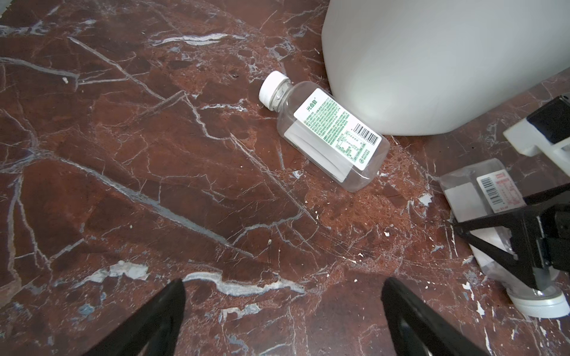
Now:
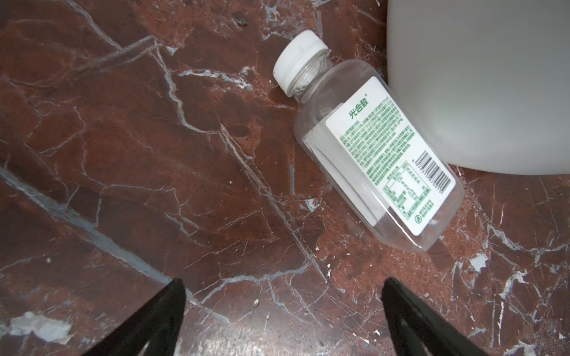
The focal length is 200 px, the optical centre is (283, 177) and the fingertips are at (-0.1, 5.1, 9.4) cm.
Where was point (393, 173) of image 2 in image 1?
[340, 137]
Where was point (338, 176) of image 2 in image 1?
[310, 151]
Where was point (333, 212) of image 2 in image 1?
[312, 177]
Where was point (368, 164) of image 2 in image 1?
[323, 134]
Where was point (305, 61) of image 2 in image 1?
[276, 87]
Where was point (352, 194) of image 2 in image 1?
[320, 158]
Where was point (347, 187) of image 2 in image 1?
[317, 156]
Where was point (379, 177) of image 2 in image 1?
[332, 140]
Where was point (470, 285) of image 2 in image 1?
[423, 215]
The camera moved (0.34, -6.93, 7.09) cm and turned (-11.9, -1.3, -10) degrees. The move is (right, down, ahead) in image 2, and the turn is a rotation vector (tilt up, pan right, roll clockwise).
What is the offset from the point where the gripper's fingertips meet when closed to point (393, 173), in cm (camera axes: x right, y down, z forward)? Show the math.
In image 1: (340, 137)
Lens distortion: small
Corrected for the turn = (340, 137) rotated by (11.9, 1.3, 10) degrees = (359, 103)
Parallax in y = 103 − 173 = -70 px
Pixels from centre = 103 − 177 = -74 px
Depth = (focal length × move down − pixels from centre × move ahead) / parallax = (200 × (-6.93) − (-74) × 7.09) / (-70) = (-1386 − (-524.66)) / (-70) = -861.34 / (-70) = 12.3 cm
Right of the camera = (x − centre x) × depth / focal length = (393 − 283) × 12.3 / 200 = 6.8 cm
Down from the camera = (y − centre y) × depth / focal length = (173 − 177) × 12.3 / 200 = -0.2 cm
From the fingertips = (right, down, depth) − fingertips = (6.8, -0.2, 12.3) − (-0.1, 5.1, 9.4) = (6.9, -5.3, 2.9) cm
Between the fingers? no
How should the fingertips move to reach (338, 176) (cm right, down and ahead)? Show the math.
In image 1: (310, 151)
Lens distortion: small
Corrected for the turn = (310, 151) rotated by (11.9, 1.3, 10) degrees = (324, 113)
Parallax in y = 113 − 176 = -63 px
Pixels from centre = 113 − 177 = -64 px
Depth = (focal length × move down − pixels from centre × move ahead) / parallax = (200 × (-6.93) − (-64) × 7.09) / (-63) = (-1386 − (-453.76)) / (-63) = -932.24 / (-63) = 14.8 cm
Right of the camera = (x − centre x) × depth / focal length = (338 − 283) × 14.8 / 200 = 4.1 cm
Down from the camera = (y − centre y) × depth / focal length = (176 − 177) × 14.8 / 200 = -0.1 cm
From the fingertips = (right, down, depth) − fingertips = (4.1, -0.1, 14.8) − (-0.1, 5.1, 9.4) = (4.2, -5.2, 5.4) cm
Between the fingers? no
